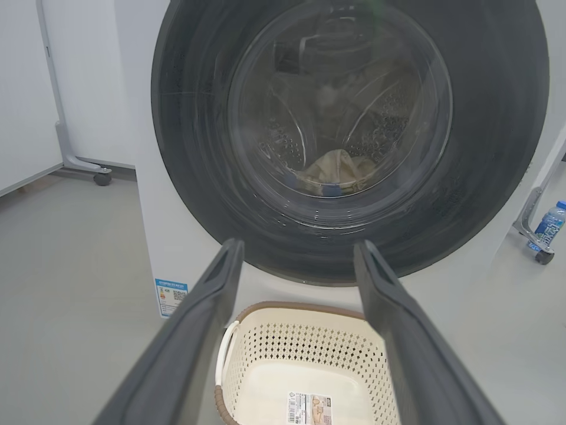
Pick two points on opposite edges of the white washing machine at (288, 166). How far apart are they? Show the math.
Actual span ≈ 57.6 cm
Edges: (137, 166), (540, 166)
Span in pixels = 540 - 137 = 403 px
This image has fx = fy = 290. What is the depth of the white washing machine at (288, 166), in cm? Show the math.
Distance = focal length · actual span / span in pixels = 290 · 57.6 / 403 = 41.4 cm
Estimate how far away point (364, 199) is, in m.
0.46
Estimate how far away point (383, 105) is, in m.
0.40
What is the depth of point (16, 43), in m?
0.79
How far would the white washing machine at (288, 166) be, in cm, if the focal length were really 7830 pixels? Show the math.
Distance = focal length · actual span / span in pixels = 7830 · 57.6 / 403 = 1119.1 cm
